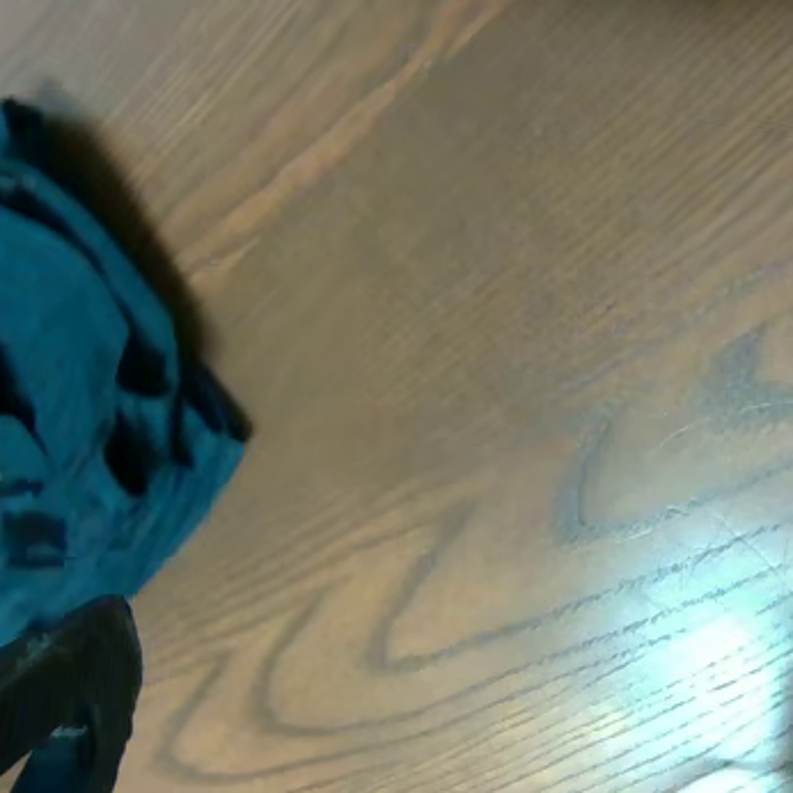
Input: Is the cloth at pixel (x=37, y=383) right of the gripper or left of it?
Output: left
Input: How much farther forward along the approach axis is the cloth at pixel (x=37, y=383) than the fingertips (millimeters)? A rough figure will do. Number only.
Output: 326
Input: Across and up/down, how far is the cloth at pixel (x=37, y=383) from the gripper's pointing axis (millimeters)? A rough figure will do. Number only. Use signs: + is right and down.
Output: [-277, 114]
